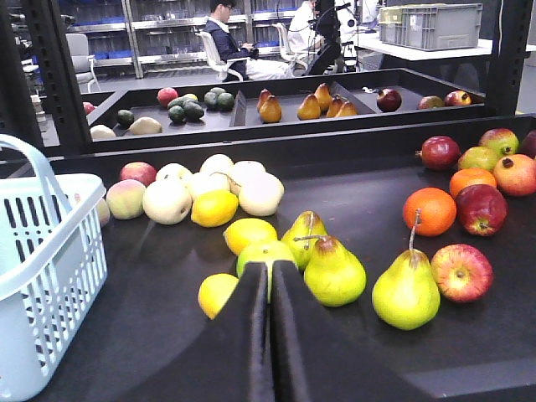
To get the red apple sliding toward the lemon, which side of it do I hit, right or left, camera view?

right

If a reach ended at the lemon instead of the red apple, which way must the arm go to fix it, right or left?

right

